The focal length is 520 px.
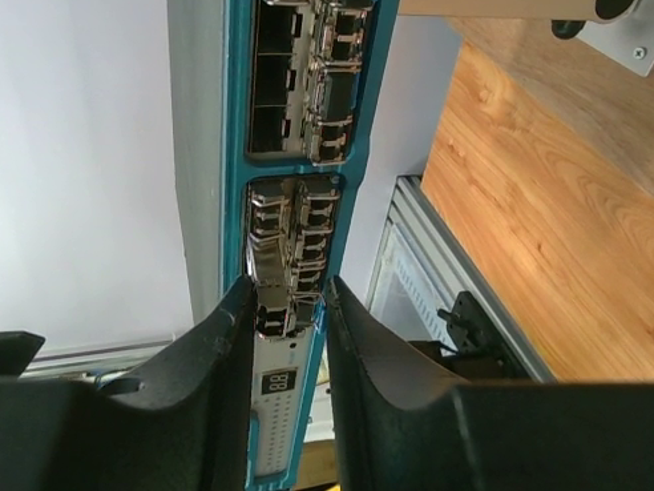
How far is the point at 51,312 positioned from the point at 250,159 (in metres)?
0.727

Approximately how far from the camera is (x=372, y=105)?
0.462 feet

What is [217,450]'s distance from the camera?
0.076 metres

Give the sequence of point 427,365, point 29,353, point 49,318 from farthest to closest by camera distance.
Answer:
point 49,318
point 29,353
point 427,365

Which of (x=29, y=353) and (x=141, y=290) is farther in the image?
(x=141, y=290)

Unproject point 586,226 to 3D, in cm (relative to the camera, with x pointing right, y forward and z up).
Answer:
(21.5, 43.6, 1.6)

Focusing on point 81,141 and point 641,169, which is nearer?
point 641,169

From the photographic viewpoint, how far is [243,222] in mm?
154

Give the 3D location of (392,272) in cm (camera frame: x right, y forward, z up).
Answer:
(10.1, 81.3, -4.0)

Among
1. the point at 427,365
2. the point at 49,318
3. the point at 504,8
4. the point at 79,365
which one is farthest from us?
the point at 79,365

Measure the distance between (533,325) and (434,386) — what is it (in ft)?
1.589

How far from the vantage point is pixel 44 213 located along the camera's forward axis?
631mm

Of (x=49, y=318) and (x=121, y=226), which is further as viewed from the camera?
(x=49, y=318)

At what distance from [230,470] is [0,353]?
22.8 centimetres

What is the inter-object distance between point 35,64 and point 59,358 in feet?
1.619

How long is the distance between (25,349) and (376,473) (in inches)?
9.94

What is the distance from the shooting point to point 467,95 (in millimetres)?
575

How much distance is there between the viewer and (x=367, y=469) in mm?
74

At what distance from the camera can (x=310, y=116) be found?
0.446ft

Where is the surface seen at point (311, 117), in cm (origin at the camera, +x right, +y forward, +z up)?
(-0.4, 13.5, 3.4)

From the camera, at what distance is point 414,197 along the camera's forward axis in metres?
0.720

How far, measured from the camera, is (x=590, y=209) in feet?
1.412

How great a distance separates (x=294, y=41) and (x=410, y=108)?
0.586 meters
